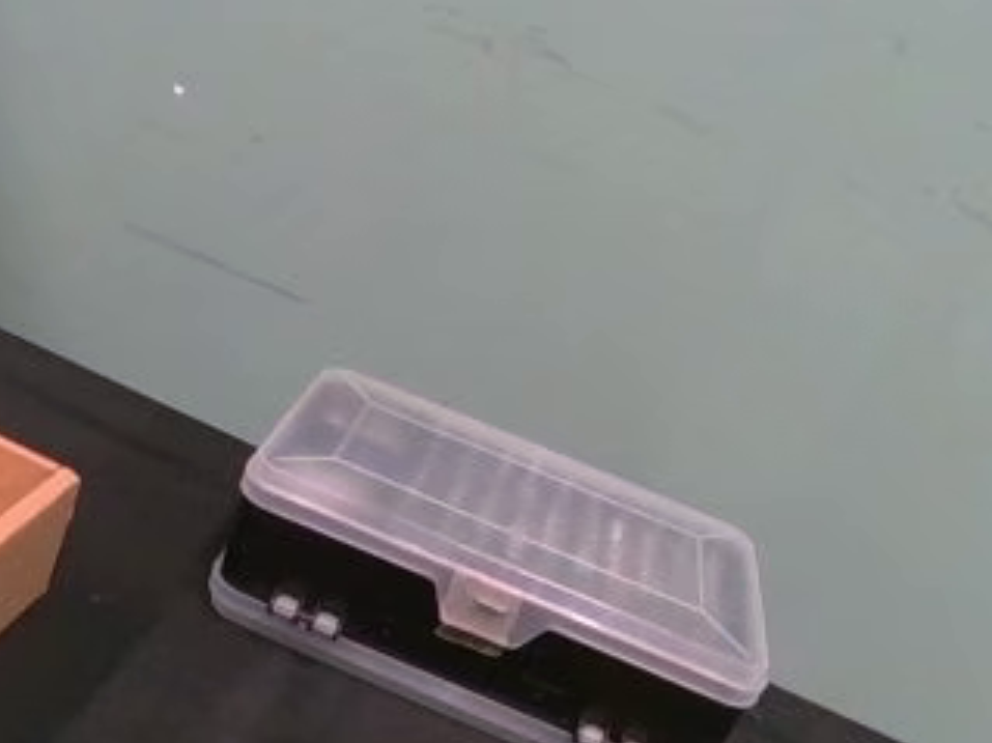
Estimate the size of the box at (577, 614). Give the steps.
Real span ≈ 14.9 cm
Endpoints: (243, 474), (759, 691)
Span in the image = sqrt((759 - 243)^2 + (691 - 474)^2) = 560 px
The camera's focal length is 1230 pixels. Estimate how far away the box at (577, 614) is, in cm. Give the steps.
Distance = focal length * real span / span in the image = 1230 * 14.9 / 560 = 32.7 cm
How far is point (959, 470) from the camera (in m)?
0.623
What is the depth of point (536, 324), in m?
0.672
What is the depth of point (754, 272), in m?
0.623
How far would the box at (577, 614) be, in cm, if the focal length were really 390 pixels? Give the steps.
Distance = focal length * real span / span in the image = 390 * 14.9 / 560 = 10.4 cm
